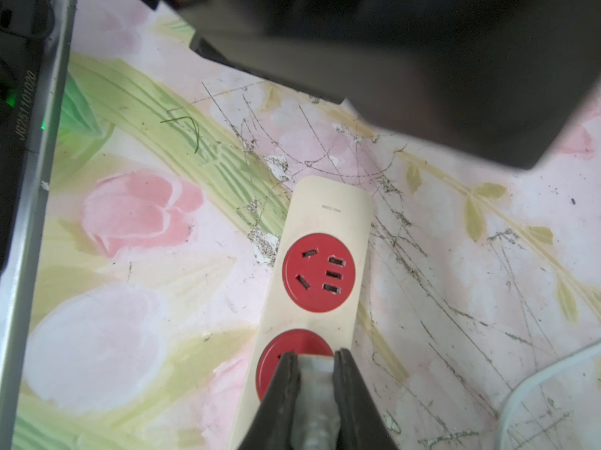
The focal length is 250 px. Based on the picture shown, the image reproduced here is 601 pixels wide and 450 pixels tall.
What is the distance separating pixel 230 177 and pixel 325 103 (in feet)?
0.288

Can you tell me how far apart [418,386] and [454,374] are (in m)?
0.024

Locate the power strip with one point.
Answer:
(326, 218)

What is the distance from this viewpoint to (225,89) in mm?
183

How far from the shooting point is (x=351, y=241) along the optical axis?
0.131 metres

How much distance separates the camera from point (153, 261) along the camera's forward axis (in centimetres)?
15.2

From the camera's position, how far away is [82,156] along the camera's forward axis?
164mm

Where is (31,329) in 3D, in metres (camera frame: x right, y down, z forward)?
(-0.141, 0.051, 0.141)

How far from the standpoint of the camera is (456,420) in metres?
0.143

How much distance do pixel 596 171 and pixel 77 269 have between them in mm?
370

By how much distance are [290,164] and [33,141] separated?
0.519 ft

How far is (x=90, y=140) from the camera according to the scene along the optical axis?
167 mm

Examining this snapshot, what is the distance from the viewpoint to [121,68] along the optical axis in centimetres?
18.1

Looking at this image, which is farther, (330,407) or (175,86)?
(175,86)

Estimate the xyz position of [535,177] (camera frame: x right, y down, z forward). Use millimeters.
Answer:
(182, -34, 184)

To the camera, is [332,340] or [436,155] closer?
[332,340]

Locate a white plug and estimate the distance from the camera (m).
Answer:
(316, 393), 0.074 m

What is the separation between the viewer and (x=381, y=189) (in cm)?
17.3
